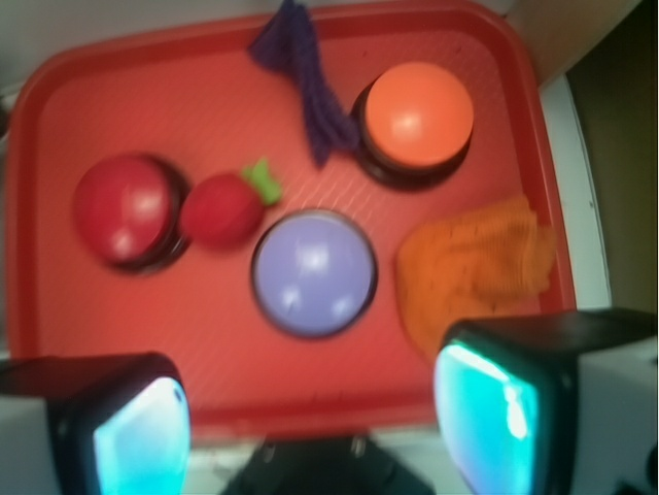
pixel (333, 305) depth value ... 0.223 meters
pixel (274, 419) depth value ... 0.238 meters
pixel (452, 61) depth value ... 0.266 meters
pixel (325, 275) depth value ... 0.223 meters
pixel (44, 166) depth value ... 0.271 meters
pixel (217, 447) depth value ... 0.246 meters
